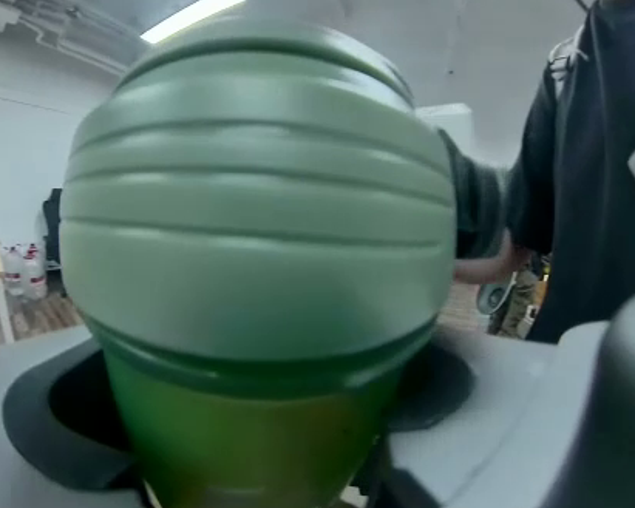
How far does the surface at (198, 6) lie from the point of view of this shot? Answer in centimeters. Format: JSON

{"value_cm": 102.4}

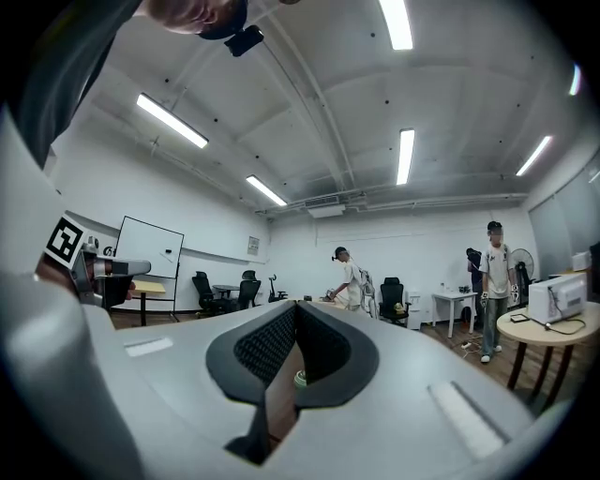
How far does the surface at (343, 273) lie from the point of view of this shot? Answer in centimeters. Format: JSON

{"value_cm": 358.1}

